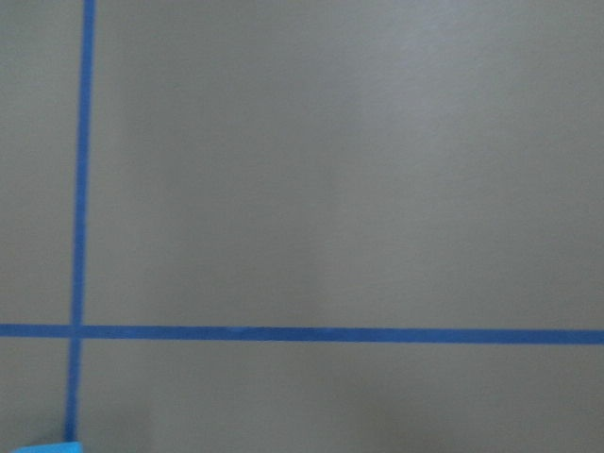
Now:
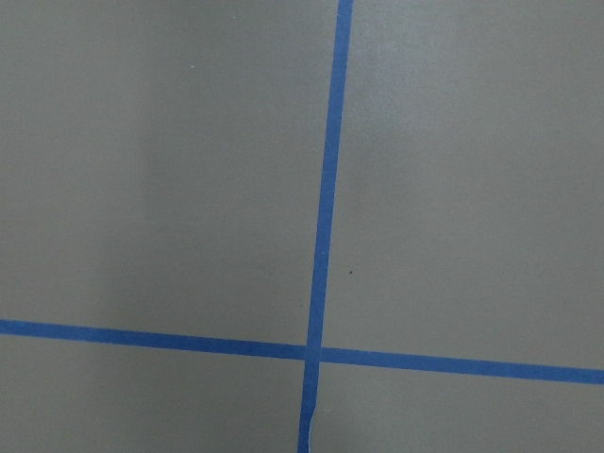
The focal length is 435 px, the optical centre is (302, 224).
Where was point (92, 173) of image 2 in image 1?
[381, 180]
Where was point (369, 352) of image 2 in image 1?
out of view
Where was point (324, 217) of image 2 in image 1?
out of view
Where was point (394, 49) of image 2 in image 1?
out of view
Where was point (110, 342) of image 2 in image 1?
[418, 340]
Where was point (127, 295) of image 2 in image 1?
[430, 294]
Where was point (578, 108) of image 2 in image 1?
out of view
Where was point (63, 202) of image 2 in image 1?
[357, 210]
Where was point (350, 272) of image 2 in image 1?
out of view
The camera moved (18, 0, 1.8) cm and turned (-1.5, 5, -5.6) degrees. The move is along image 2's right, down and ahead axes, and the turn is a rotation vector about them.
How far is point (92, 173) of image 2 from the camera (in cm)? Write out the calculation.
In image 1: (381, 180)
Lens distortion: small
Without the rotation = (381, 180) rotated by (1.5, -5, 5.6) degrees = (347, 175)
Disparity in x = 347 - 92 = 255 px
Pixels from centre = 347 - 302 = 45 px
Depth = (focal length * move right - pixels from centre * move ahead) / disparity = (435 * 18 - 45 * 1.8) / 255 = (7830 - 81) / 255 = 7749 / 255 = 30.4 cm
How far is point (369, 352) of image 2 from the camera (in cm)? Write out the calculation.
In image 1: out of view, so can't triangulate
Estimated depth ~ 30.0 cm
